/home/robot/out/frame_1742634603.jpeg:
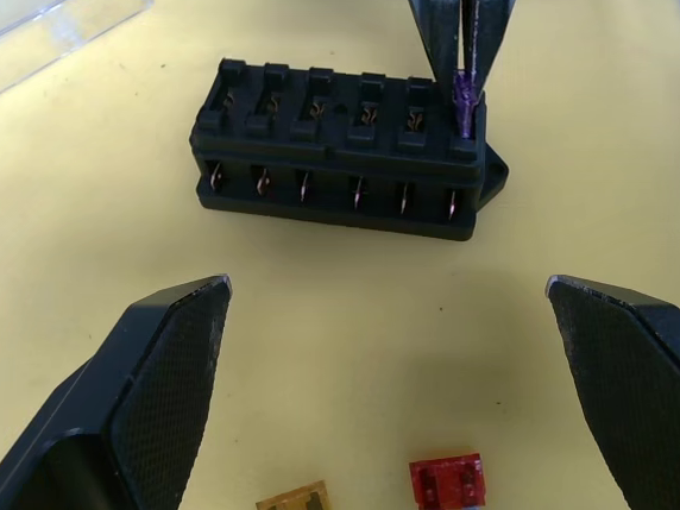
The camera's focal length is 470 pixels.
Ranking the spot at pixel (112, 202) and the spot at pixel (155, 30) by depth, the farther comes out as the spot at pixel (155, 30).
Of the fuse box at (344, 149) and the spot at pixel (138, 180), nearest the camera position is the fuse box at (344, 149).
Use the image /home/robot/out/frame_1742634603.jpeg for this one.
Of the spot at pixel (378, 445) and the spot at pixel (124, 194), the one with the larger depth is the spot at pixel (124, 194).
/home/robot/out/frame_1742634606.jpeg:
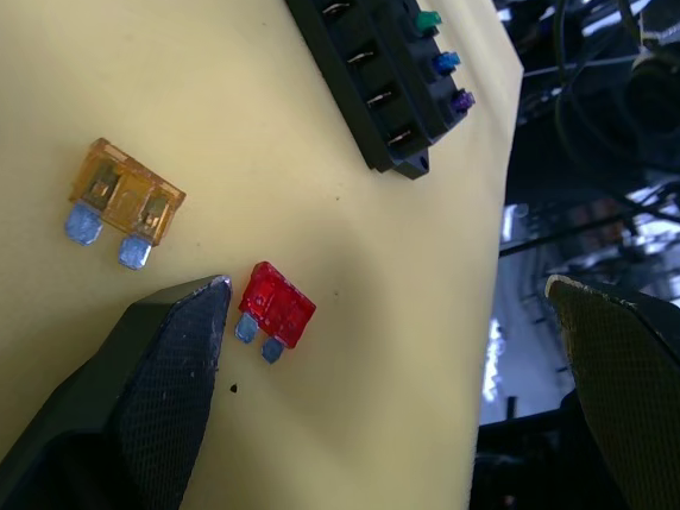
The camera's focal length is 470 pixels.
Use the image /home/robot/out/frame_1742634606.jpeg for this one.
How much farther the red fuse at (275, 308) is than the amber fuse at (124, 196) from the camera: 21 millimetres.
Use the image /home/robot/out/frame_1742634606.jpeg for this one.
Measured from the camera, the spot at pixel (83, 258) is 83 millimetres away.
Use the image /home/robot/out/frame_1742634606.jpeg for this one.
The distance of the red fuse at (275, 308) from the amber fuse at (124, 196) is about 40 millimetres.
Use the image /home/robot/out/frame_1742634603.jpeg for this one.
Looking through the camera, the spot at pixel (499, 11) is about 121 millimetres away.
